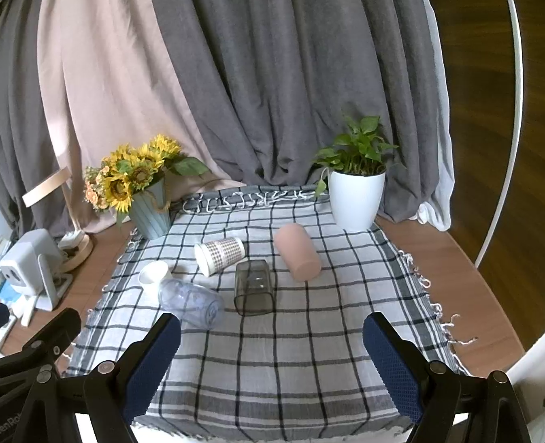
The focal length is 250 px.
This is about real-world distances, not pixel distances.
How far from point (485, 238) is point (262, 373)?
536 mm

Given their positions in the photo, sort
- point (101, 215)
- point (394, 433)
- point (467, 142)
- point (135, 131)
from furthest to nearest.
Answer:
1. point (101, 215)
2. point (135, 131)
3. point (467, 142)
4. point (394, 433)

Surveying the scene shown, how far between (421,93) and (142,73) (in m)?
0.690

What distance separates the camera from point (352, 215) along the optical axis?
1.871 ft

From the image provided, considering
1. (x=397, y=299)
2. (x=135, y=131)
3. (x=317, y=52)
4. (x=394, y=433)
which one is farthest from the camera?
(x=135, y=131)

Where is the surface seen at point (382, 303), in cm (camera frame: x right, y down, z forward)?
(19.9, 14.3, 40.1)

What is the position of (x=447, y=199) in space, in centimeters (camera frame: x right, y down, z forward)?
(45.3, -6.9, 53.4)

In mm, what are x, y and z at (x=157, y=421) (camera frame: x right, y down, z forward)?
(-179, 299, 259)

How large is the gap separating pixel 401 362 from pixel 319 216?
0.606 metres

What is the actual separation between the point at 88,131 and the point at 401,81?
0.844 metres

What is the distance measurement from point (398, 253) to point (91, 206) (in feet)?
3.294

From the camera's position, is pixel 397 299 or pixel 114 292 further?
pixel 114 292

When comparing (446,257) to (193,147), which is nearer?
(446,257)

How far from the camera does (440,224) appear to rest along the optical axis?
57.1 centimetres

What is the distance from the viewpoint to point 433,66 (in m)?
0.413

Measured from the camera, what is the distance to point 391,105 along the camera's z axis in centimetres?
50.7

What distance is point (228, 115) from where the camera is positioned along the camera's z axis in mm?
599

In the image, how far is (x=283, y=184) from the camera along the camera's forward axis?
2.484 feet

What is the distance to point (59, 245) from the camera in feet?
1.943

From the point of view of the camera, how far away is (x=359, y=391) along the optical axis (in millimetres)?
272

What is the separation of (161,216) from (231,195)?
218 millimetres

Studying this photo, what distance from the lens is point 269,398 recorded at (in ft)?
0.924

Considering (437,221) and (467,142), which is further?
(437,221)
